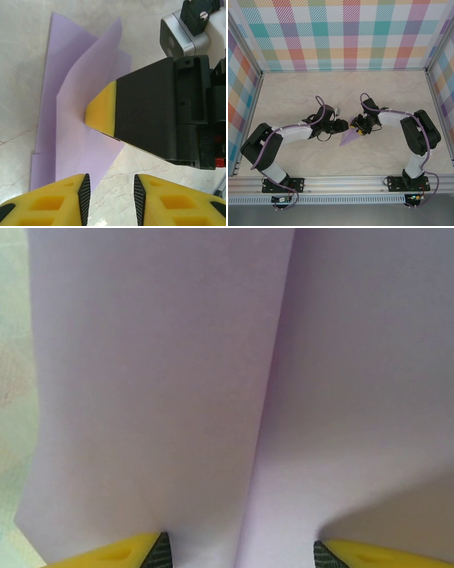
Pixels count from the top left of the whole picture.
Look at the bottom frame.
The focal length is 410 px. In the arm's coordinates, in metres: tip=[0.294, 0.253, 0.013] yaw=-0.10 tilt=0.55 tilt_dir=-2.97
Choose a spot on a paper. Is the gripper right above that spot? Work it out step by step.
Paper: at (176, 358)
Where the gripper would land: (259, 536)
Gap right in the image ≈ -0.018 m
Gap up in the image ≈ 0.044 m
Image right, in the arm's axes = (cos(yaw), sin(yaw)) = (cos(-0.10), sin(-0.10)) = (0.995, -0.100)
Image up, in the arm's axes = (-sin(yaw), cos(yaw)) = (0.100, 0.995)
Move = gap right × image right + gap up × image up = -0.018 × (0.995, -0.100) + 0.044 × (0.100, 0.995) = (-0.014, 0.046) m
Target = tip + move = (0.294, 0.253) + (-0.014, 0.046) = (0.280, 0.299) m
Length of the move = √((-0.014)² + 0.046²) = 0.048 m
Lined up (within 0.02 m)? 0.048 ≥ 0.02, so no
